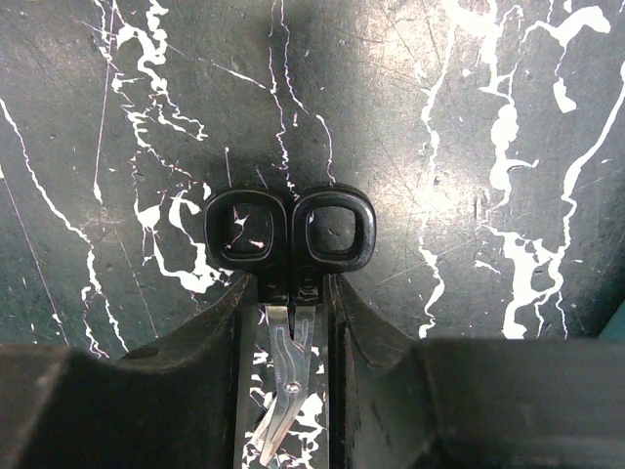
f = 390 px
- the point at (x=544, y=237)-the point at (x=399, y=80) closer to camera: The point at (x=399, y=80).
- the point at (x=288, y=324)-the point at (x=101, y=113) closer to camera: The point at (x=101, y=113).
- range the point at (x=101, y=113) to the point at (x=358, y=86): 8.5 centimeters.
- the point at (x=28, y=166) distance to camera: 13.3 centimeters.
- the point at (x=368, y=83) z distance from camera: 12.1 centimeters.
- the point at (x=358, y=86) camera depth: 12.1 centimeters.
